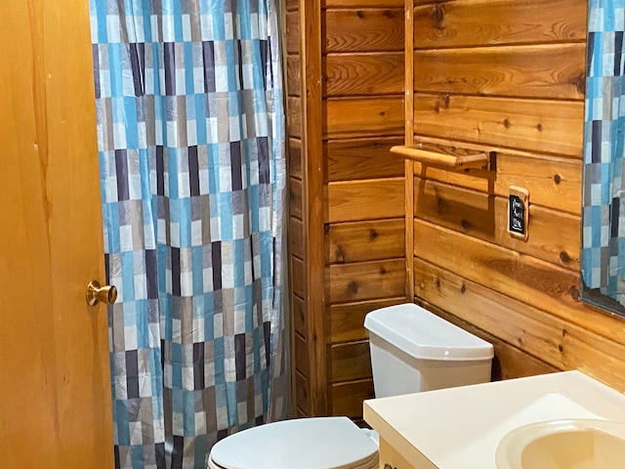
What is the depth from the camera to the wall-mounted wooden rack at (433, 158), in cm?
231.2
